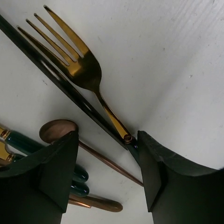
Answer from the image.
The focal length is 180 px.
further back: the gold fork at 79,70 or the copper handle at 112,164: copper handle
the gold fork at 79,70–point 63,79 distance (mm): 14
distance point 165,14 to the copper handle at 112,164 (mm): 128
